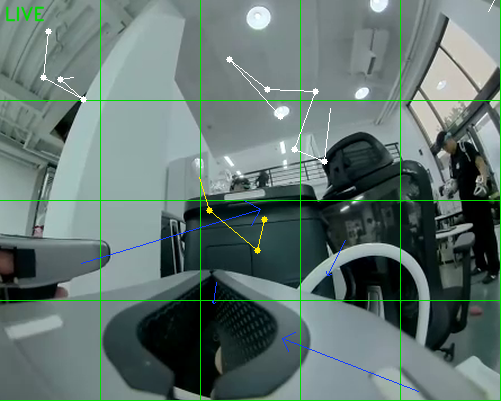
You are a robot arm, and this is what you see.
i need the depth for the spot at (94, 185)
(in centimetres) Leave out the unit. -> 24.4
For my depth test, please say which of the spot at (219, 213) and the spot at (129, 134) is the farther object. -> spot at (219, 213)
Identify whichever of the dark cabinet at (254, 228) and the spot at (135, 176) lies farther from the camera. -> dark cabinet at (254, 228)
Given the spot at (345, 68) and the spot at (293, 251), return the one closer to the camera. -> spot at (293, 251)
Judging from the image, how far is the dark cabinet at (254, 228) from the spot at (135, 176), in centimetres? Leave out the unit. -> 39.0
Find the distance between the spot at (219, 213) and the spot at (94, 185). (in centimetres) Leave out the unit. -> 40.0
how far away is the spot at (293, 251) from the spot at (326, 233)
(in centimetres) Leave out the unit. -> 18.1
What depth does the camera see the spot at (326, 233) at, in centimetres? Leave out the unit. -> 64.4
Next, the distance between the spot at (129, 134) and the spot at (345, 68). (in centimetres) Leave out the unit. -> 593.1
